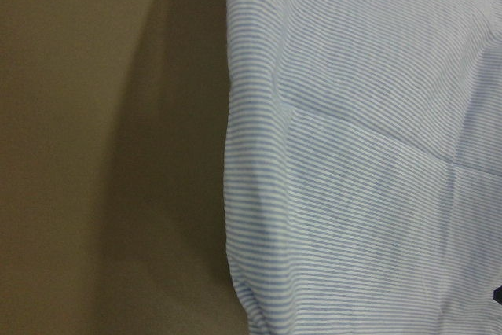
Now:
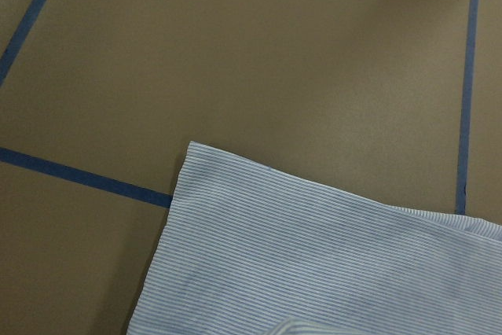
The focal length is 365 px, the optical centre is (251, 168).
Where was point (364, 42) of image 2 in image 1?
out of view
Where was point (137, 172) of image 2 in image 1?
out of view
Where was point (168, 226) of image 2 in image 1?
out of view
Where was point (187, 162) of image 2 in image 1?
out of view
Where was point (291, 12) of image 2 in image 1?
out of view
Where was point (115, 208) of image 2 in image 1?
out of view
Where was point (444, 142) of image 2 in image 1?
out of view
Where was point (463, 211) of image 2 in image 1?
out of view
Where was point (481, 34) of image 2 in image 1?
out of view
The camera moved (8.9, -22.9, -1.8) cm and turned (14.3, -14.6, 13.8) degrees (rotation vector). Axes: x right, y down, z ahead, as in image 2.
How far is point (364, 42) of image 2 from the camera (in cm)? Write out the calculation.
Same point in image 1: out of view, so can't triangulate
Estimated depth ≈ 34.8 cm
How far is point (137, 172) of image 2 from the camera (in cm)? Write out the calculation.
Same point in image 1: out of view, so can't triangulate
Estimated depth ≈ 28.1 cm
